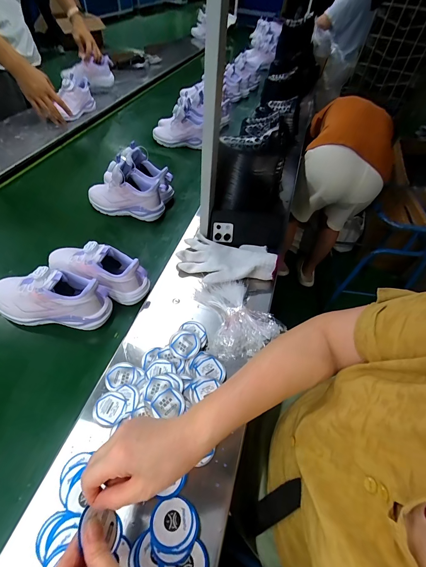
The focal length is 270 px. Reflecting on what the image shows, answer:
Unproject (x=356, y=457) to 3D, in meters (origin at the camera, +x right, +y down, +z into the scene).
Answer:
(0.142, 0.173, 0.271)

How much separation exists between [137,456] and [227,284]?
1.134ft

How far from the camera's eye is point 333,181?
3.508 ft

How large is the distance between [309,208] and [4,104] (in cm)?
123.4

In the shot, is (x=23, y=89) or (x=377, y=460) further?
(x=23, y=89)

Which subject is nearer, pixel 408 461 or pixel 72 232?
pixel 408 461

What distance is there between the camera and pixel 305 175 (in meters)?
1.094

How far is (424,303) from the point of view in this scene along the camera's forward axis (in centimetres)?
25.5

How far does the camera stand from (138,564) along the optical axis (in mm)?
304

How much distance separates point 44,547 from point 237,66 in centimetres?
205.1

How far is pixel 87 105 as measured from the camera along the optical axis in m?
1.054

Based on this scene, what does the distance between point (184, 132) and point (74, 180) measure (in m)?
0.453

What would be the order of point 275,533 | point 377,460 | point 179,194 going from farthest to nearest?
point 179,194
point 275,533
point 377,460

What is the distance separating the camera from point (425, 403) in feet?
0.728

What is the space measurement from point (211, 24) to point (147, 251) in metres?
0.429

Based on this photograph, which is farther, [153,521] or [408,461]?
[153,521]

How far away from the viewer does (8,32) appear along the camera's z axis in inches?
37.12

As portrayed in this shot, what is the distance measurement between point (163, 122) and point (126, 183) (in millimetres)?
537

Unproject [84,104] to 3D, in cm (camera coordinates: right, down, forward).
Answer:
(-49.1, -68.4, 104.5)

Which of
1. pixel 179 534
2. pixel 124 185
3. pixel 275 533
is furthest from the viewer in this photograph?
pixel 124 185

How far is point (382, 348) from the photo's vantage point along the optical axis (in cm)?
27.1

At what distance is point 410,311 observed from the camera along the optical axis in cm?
26.1

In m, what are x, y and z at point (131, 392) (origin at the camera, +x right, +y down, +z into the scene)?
(-0.124, 0.166, 0.418)
